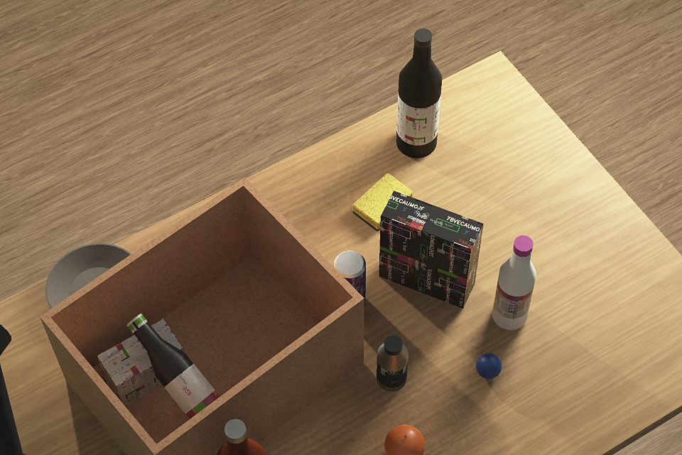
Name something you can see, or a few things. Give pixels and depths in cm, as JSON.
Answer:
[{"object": "box", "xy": [429, 249], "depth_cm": 222.0}]

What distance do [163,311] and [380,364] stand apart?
0.39 metres

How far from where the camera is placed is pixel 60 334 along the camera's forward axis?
2062 mm

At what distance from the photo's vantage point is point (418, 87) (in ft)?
7.67

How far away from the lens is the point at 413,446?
2.13m

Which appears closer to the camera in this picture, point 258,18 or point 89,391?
point 89,391

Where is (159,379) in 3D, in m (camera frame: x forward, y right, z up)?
(2.161, -0.290, -0.243)

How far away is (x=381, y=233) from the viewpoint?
7.369 feet

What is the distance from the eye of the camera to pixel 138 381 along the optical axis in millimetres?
2197

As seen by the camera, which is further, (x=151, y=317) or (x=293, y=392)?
(x=151, y=317)

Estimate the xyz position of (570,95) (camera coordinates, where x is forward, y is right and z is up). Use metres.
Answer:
(3.557, 0.603, 0.347)

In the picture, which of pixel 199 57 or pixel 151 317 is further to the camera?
pixel 199 57

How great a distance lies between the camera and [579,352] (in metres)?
2.28

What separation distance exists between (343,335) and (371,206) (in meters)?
0.35

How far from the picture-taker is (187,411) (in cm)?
215.2

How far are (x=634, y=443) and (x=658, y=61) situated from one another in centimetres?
111.5

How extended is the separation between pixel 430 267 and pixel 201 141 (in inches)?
53.36

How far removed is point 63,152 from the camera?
11.396 feet
